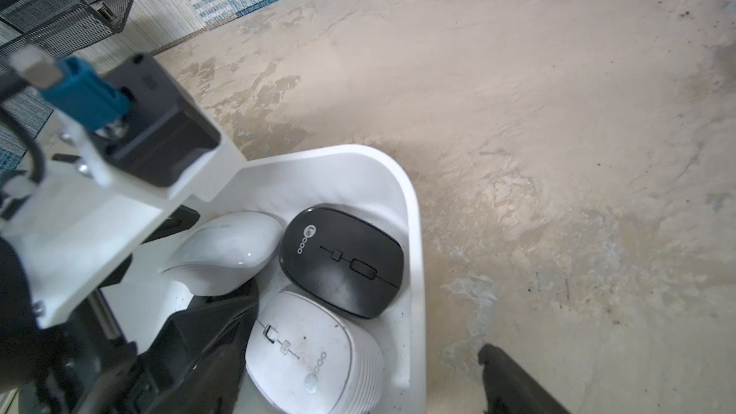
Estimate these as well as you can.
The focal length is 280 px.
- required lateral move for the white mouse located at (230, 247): left
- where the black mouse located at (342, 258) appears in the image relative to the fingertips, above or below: above
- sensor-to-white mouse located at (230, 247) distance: 22.5 centimeters
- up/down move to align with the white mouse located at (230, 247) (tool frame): down: 4.1 centimeters
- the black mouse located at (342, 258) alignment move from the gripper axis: left: 1.2 centimeters; down: 2.6 centimeters
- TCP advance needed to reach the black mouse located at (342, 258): 9.1 centimeters
